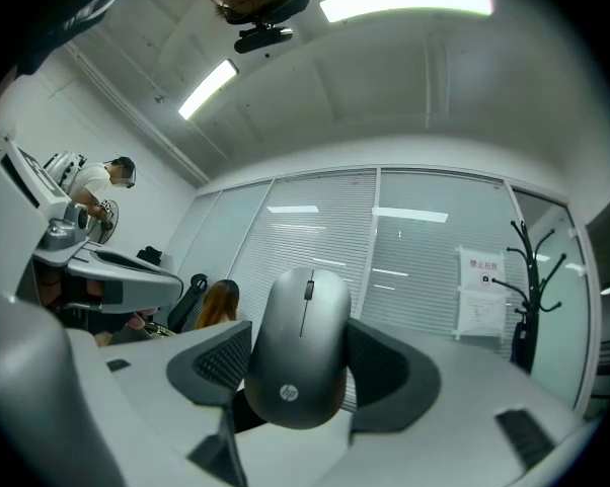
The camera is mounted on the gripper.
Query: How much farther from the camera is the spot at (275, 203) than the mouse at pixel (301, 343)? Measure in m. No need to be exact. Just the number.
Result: 1.29
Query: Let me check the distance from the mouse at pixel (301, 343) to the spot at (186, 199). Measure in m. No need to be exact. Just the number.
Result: 3.29
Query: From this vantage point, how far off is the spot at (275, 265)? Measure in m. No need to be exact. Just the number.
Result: 1.06
